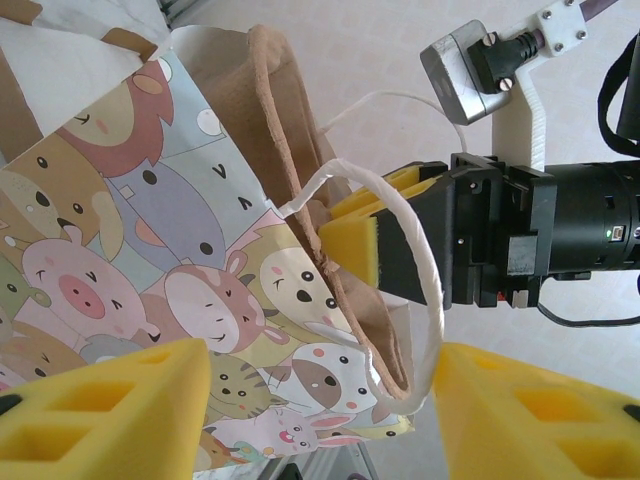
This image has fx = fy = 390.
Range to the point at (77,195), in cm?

16.1 centimetres.

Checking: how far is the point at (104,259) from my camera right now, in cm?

17.6 centimetres.

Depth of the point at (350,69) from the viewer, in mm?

624 millimetres.

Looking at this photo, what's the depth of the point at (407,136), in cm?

61.3 centimetres.

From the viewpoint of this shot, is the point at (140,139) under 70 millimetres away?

Nope.

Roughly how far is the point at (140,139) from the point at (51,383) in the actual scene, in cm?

10.0 centimetres.

